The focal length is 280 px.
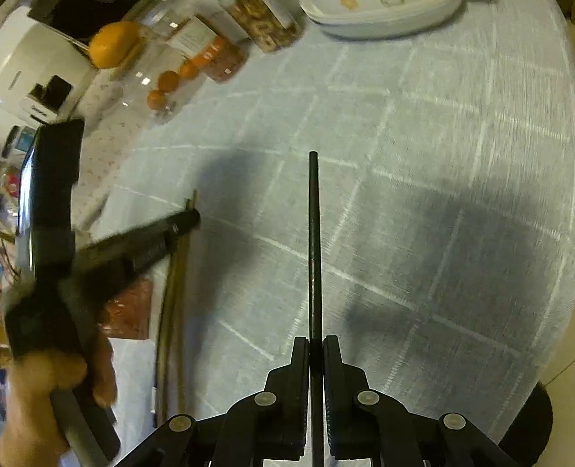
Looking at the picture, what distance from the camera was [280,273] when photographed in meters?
0.190

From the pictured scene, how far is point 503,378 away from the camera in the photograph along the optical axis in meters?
0.097

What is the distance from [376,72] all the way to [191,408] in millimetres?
334

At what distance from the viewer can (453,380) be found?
11.2 cm

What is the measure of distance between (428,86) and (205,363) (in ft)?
0.929

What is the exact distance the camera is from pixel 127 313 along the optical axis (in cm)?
24.5

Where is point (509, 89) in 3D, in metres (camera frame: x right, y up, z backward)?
(0.155, 0.115, -0.134)

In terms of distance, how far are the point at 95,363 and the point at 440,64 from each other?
12.71 inches

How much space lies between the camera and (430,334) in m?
0.128

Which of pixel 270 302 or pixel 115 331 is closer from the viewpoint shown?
pixel 270 302

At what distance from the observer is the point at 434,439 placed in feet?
0.171

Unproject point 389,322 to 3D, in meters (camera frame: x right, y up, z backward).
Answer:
(0.057, -0.049, -0.142)

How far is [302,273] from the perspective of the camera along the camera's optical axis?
0.595 feet

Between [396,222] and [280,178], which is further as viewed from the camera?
[280,178]

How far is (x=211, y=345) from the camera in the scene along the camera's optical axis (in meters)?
0.206

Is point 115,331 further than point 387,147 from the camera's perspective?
Yes
